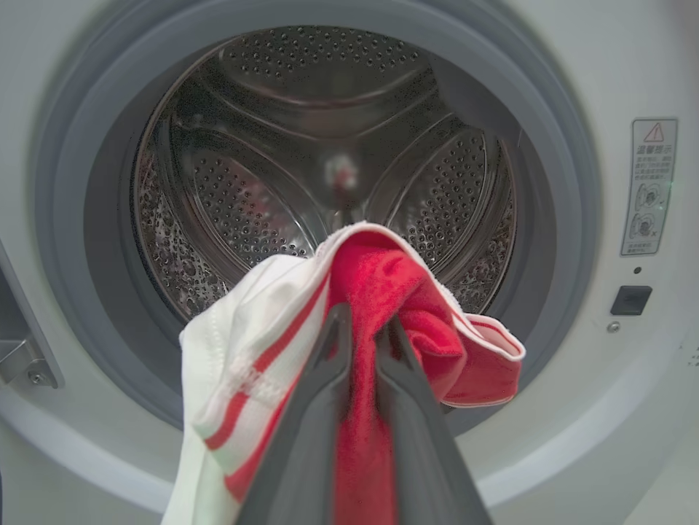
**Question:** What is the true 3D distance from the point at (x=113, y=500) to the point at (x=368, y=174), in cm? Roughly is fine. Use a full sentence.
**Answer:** The point at (x=113, y=500) and the point at (x=368, y=174) sit about 43 cm from each other.

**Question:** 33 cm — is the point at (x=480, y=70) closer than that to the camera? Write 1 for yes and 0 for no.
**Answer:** 1

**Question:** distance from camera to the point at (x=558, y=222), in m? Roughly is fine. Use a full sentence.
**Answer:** The distance between the lens and the point at (x=558, y=222) is 0.19 m.

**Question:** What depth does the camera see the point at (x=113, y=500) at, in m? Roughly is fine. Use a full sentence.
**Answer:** The point at (x=113, y=500) lies at roughly 0.26 m from the camera.

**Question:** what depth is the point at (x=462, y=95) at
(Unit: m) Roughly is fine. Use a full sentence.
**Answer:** From the lens, the point at (x=462, y=95) is about 0.18 m away.

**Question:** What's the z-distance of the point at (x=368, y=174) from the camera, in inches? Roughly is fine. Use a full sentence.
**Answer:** In this image, the depth of the point at (x=368, y=174) is roughly 20 in.

